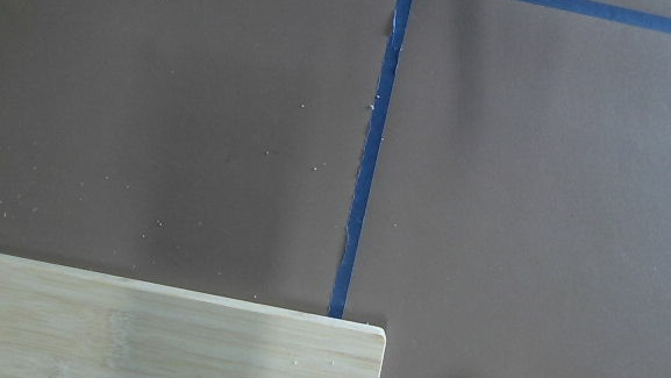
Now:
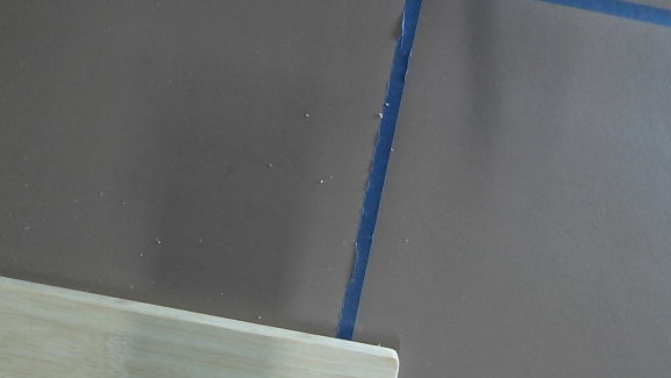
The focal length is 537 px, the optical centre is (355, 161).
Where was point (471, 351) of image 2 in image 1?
[454, 330]
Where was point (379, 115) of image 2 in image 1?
[370, 107]
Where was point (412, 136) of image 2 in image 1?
[401, 127]
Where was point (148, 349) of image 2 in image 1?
[149, 324]
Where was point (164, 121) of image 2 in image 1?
[167, 109]
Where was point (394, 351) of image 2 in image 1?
[382, 329]
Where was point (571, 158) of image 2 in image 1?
[550, 150]
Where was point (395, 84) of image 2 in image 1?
[386, 77]
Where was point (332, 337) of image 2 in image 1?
[323, 316]
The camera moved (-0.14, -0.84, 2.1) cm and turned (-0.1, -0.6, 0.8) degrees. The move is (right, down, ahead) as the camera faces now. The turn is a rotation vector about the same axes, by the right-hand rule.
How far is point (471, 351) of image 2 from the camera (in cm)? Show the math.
Same point in image 1: (454, 330)
Lens distortion: small
With the camera's turn undone = (454, 330) rotated by (0.1, 0.6, -0.8) degrees = (462, 328)
Shift in y = 328 - 351 = -23 px
Pixels from centre = 328 - 161 = 167 px
Depth = (focal length * move down - pixels from centre * move ahead) / shift = (537 * (-0.84) - 167 * 2.1) / (-23) = (-451.08 - 350.7) / (-23) = -801.78 / (-23) = 34.9 cm
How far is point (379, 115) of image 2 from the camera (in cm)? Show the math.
Same point in image 1: (370, 107)
Lens distortion: small
With the camera's turn undone = (370, 107) rotated by (0.1, 0.6, -0.8) degrees = (375, 106)
Shift in y = 106 - 115 = -9 px, too small to triangulate
Depth by eye ≈ 34.4 cm
